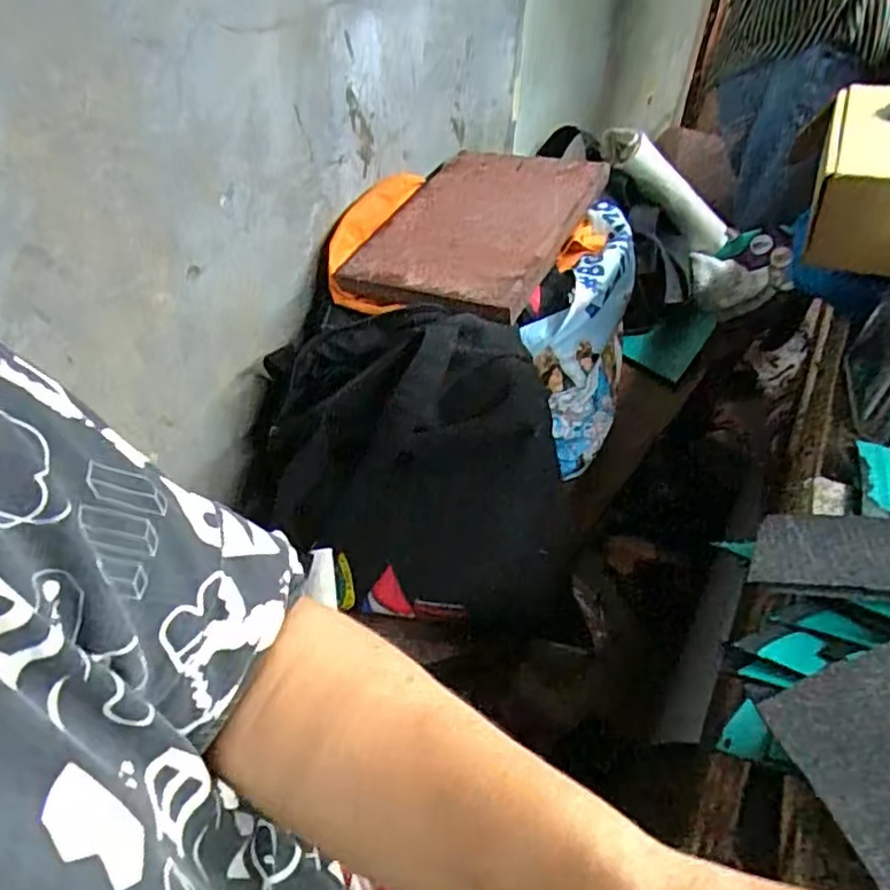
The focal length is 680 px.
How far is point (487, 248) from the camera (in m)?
0.685
